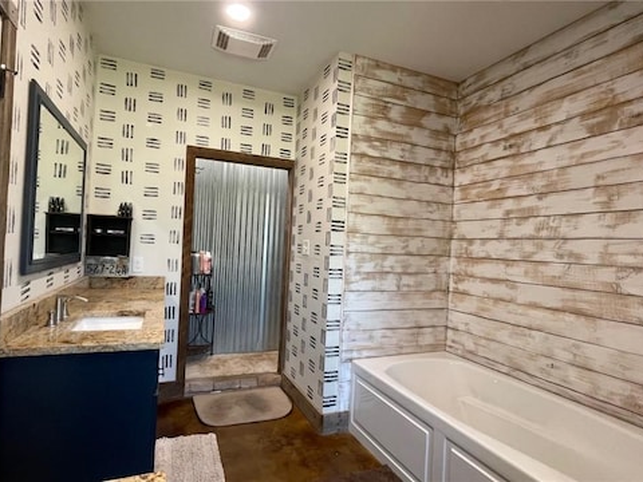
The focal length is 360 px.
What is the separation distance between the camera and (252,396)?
2984mm

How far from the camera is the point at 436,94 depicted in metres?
2.81

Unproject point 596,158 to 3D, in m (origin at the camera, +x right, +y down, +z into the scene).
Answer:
(1.43, -0.43, 1.96)

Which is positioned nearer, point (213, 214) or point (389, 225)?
point (389, 225)

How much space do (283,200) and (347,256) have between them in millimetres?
1814

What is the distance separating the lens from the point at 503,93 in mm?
2523

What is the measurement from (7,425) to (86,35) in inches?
88.5

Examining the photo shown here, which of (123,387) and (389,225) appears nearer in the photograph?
(123,387)

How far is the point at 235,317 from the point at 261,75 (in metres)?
2.50

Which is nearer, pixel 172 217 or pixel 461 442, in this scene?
pixel 461 442

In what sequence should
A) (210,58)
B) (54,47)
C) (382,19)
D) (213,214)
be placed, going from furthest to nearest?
(213,214) > (210,58) > (382,19) > (54,47)

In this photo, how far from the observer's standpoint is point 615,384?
1845mm

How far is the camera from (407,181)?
270 cm

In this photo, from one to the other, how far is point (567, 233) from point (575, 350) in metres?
0.63

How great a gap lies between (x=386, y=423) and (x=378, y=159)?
171cm

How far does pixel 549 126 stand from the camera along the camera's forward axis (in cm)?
220

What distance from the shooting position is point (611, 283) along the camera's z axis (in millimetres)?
1874

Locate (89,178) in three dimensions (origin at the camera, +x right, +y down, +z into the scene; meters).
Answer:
(-1.69, -0.45, 2.58)

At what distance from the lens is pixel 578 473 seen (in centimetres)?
185

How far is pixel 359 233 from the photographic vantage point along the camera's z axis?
2543 millimetres

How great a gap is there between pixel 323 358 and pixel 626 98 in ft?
7.28

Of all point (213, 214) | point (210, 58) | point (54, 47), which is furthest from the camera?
point (213, 214)

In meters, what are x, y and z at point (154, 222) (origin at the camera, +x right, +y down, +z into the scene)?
(-1.32, -0.14, 2.82)
